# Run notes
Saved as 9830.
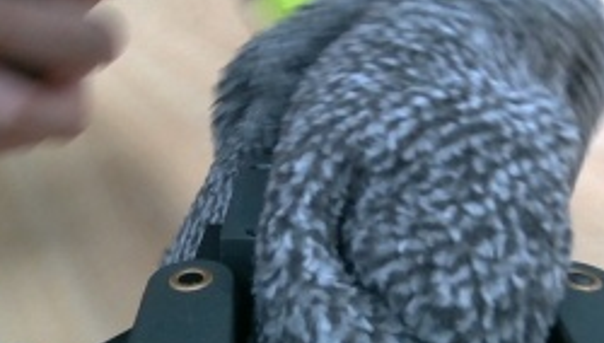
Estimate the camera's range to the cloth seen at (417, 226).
6.5 centimeters

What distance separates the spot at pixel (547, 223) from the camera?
6.7 centimeters

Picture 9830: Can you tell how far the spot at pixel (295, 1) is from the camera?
8.6 centimeters

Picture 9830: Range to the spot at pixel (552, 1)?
8.1 centimeters

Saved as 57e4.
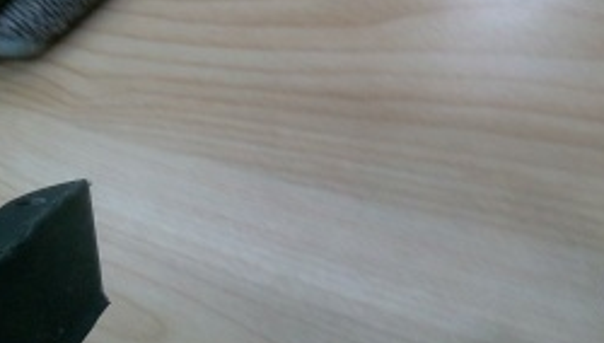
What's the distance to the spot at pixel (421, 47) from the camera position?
16.8 centimeters

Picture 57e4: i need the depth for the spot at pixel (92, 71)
17.2 centimeters

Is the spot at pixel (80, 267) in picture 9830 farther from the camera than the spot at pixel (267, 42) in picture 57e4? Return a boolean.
true

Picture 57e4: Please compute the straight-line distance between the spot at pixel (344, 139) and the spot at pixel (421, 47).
4.4 centimeters

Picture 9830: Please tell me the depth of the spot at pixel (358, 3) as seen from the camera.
8.0 centimeters

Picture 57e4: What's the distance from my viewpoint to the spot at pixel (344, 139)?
15.2 centimeters

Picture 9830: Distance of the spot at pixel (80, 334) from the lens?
19.2 centimeters

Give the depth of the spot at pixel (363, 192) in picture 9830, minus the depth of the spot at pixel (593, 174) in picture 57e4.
-7.2 centimeters

